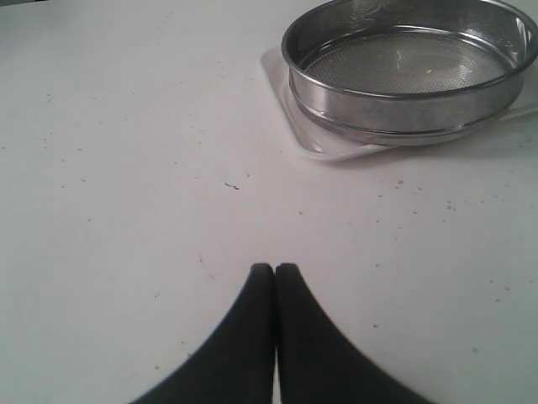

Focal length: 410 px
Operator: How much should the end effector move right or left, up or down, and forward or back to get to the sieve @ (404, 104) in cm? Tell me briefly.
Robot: Looks like 9.3 cm right, 2.2 cm up and 18.7 cm forward.
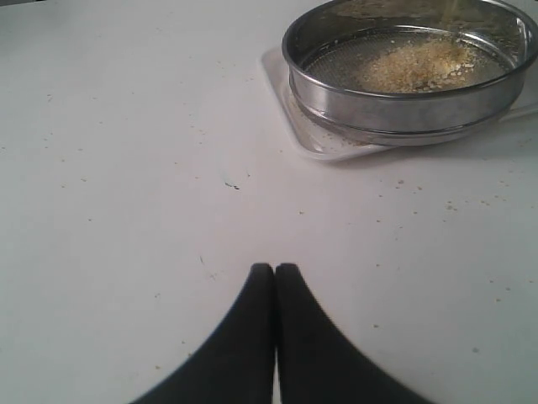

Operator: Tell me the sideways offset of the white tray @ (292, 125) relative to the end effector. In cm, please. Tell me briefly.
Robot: Probably 2.1 cm right.
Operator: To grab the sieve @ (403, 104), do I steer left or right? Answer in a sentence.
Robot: Pretty sure it's right.
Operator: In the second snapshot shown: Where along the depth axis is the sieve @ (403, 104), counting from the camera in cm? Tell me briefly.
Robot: 28.7 cm or so.
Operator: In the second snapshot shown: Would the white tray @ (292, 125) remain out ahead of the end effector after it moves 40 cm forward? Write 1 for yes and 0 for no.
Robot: 0
